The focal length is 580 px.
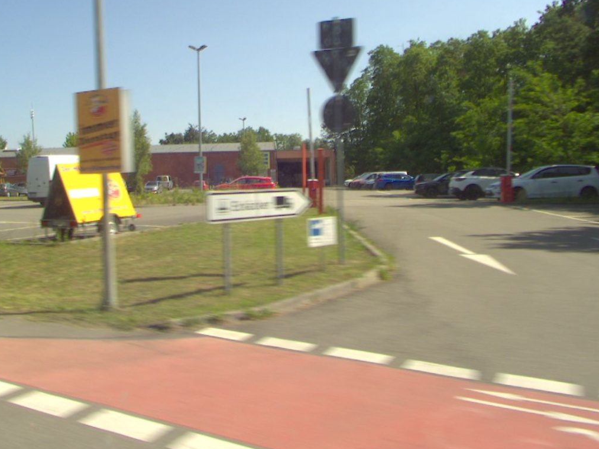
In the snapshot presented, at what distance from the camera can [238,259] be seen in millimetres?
10565

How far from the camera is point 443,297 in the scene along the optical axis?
7.89 m

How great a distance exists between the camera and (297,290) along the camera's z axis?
795 centimetres

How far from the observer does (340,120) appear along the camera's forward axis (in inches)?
378

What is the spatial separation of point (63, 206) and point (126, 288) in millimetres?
6734

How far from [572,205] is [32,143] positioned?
34.8 m

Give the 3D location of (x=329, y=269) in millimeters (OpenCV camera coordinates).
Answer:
(430, 656, 9205)

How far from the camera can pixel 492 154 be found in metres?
54.3

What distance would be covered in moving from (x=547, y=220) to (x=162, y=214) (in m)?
12.6

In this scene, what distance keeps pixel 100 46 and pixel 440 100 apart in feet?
228

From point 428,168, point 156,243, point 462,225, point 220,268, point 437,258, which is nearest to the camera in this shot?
point 220,268

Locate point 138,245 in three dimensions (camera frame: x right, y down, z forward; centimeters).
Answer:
(-350, 44, 1222)

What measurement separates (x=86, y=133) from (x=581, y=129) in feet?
110

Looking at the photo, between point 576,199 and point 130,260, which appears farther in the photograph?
point 576,199

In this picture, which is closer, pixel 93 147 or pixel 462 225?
pixel 93 147

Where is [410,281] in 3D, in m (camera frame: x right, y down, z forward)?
(1.57, 0.79, 8.90)

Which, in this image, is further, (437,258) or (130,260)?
(437,258)

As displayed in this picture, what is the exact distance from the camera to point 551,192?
25.3m

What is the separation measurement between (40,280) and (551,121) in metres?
30.3

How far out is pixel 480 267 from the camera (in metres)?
10.1

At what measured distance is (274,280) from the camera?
873cm

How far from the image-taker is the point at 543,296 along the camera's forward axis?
8.13 metres

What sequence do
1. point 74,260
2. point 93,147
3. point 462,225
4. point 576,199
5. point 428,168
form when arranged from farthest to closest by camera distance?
1. point 428,168
2. point 576,199
3. point 462,225
4. point 74,260
5. point 93,147
